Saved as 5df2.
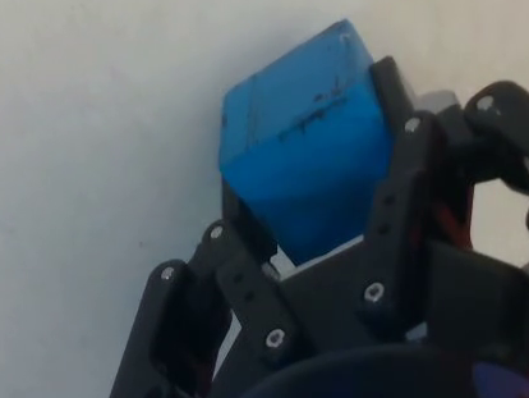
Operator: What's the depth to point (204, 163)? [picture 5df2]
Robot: 32.4 centimetres
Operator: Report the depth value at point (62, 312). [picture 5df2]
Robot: 35.6 centimetres
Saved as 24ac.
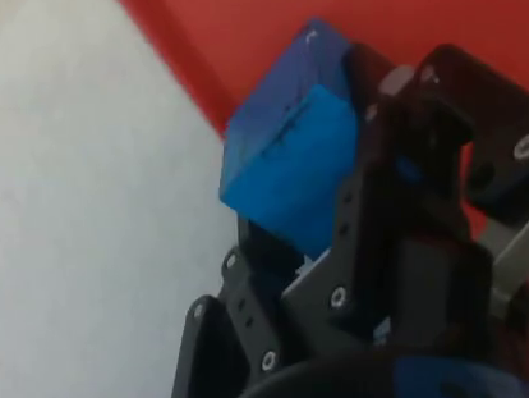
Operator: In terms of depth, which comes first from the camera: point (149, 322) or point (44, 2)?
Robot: point (44, 2)
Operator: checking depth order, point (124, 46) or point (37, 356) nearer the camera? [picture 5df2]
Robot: point (124, 46)
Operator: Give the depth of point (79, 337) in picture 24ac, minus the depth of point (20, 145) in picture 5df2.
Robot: 5.2 centimetres
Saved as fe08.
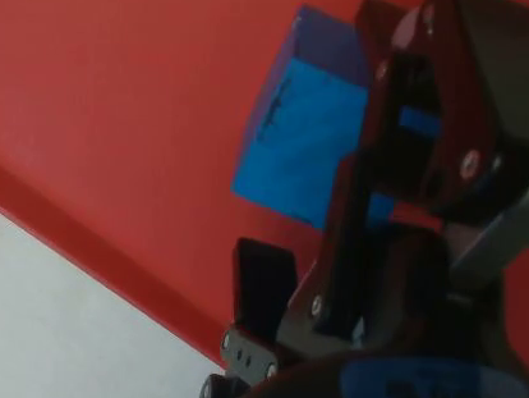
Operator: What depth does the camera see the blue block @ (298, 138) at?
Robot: 23.1 centimetres
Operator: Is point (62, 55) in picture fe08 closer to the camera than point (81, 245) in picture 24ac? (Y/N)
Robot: Y
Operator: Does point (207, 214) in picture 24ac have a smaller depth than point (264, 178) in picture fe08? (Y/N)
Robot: N
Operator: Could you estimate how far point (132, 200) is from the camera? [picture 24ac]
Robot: 33.3 centimetres
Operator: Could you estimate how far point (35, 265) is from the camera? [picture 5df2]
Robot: 34.3 centimetres
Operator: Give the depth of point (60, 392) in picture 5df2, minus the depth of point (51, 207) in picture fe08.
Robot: 6.4 centimetres
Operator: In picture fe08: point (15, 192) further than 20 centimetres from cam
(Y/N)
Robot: Y
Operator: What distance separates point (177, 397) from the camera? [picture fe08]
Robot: 36.8 centimetres
